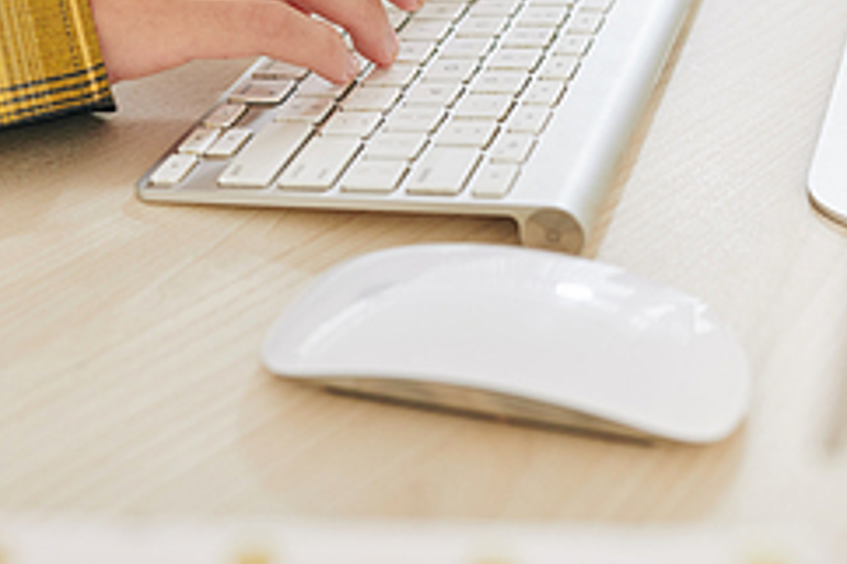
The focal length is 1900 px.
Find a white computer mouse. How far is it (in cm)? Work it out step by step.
Location: (519, 341)
Endpoints: (285, 313), (750, 373)
Span in pixels = sqrt((750 - 285)^2 + (373 - 313)^2) = 469 px
Actual span ≈ 10.7 cm
Depth = focal length * actual span / span in pixels = 1900 * 10.7 / 469 = 43.3 cm
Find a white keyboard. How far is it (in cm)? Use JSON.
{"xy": [477, 78], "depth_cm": 54.1}
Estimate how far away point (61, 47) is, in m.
0.54
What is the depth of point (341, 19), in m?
0.55
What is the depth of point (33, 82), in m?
0.53
